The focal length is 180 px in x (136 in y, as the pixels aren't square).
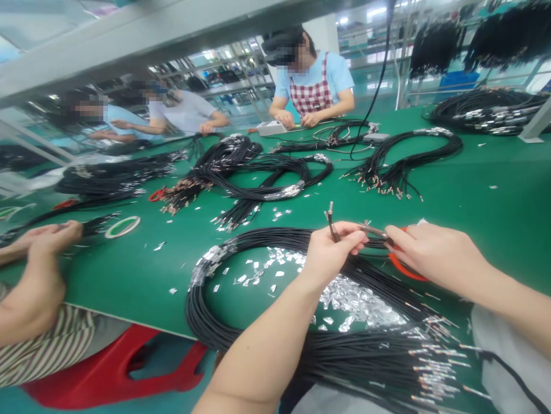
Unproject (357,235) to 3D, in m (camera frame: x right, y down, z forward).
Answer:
(0.108, 0.051, 0.222)

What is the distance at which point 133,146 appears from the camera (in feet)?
5.034

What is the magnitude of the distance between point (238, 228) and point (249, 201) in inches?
4.96

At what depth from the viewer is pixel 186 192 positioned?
72.8cm

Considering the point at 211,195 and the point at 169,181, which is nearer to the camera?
the point at 211,195

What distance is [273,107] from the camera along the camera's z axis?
1.062 meters

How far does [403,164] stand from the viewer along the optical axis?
0.446m

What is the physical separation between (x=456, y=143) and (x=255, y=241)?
697mm

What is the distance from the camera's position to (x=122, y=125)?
128.1 centimetres

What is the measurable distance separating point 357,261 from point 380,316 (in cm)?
10.9

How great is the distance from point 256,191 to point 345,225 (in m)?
0.393

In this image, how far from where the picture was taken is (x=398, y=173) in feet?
1.434

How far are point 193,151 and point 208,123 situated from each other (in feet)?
1.415

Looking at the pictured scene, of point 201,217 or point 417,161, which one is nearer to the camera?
point 417,161

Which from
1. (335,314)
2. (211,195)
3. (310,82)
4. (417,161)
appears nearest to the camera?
(335,314)

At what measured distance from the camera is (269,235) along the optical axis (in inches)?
17.10

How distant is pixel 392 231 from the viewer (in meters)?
0.206

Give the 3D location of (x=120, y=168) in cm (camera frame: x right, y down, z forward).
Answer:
(-75.3, -26.3, 113.3)

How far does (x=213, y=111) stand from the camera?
1.411 m

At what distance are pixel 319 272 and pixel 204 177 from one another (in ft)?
2.111

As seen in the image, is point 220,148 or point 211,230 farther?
point 220,148

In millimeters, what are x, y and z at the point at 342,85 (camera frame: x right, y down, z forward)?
(337, -824, 844)

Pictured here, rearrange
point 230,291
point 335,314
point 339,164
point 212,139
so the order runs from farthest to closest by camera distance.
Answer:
point 212,139 > point 339,164 > point 230,291 > point 335,314
